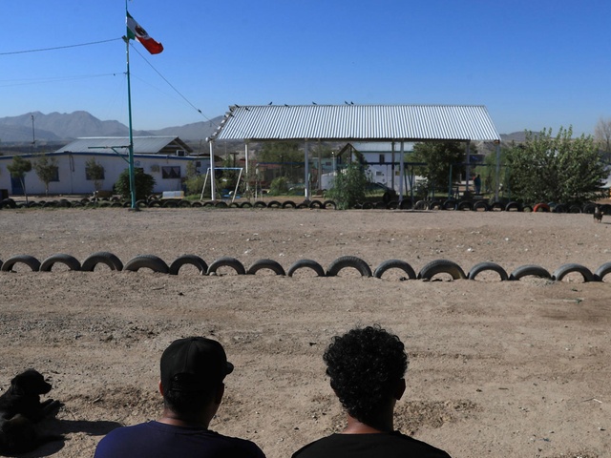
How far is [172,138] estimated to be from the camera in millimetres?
60408

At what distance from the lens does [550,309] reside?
751 centimetres

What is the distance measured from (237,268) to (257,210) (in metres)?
14.5

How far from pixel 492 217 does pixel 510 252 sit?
29.3 feet

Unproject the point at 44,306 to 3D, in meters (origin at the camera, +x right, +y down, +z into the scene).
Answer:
(-3.37, 1.00, 7.85)

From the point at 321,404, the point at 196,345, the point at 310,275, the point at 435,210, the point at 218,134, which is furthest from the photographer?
the point at 218,134

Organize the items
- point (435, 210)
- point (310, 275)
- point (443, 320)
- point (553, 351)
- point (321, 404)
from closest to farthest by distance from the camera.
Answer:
point (321, 404) → point (553, 351) → point (443, 320) → point (310, 275) → point (435, 210)

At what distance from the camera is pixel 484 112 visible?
3451 cm

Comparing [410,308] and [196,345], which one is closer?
[196,345]

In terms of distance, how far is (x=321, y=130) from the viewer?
3312cm

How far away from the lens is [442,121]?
3352 cm

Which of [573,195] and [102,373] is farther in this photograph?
[573,195]

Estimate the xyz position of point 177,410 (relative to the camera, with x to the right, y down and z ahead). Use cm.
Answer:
(-48, 69, 227)

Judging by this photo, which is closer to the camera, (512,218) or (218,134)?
(512,218)

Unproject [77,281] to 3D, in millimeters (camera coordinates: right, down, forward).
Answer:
(-3462, 807, 9234)

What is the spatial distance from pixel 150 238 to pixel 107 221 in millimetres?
5357

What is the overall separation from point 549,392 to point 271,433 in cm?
237

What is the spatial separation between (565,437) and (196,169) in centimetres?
4570

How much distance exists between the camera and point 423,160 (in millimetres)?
40045

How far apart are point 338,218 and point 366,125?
14.5 m

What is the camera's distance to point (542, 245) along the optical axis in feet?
44.7

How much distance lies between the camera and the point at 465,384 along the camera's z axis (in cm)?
516

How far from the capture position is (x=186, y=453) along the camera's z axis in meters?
2.08
